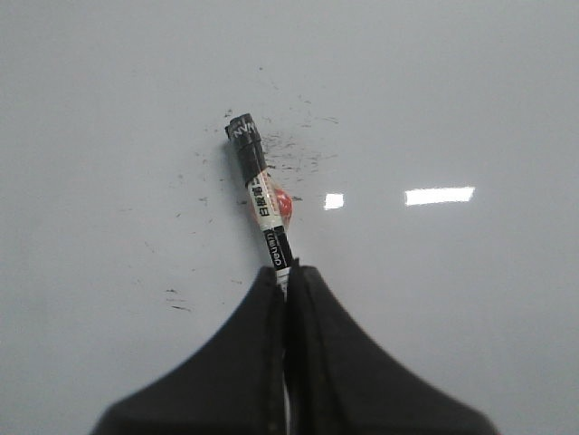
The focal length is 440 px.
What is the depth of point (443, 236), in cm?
33.0
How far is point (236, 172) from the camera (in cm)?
32.8
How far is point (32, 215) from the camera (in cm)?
32.8
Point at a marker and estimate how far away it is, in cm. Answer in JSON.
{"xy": [244, 136], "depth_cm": 27.1}
